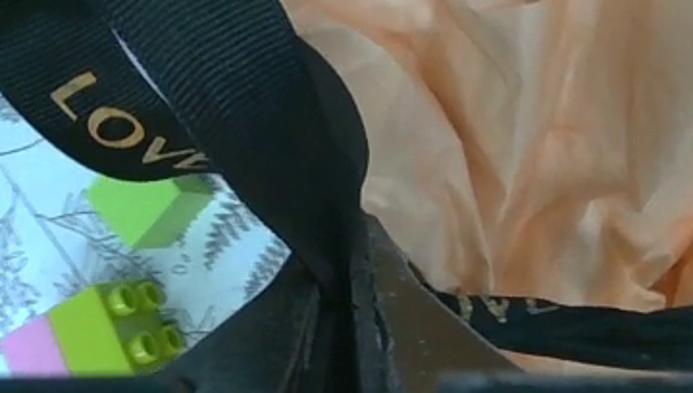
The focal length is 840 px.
Input: From the camera, how far is pixel (333,31)?
Output: 17.3 cm
Input: Which sits further from the lens, pixel (25,160) or pixel (557,78)?
Output: pixel (25,160)
Input: Pixel (104,349) vs pixel (297,70), which is nearer the lens?
Output: pixel (297,70)
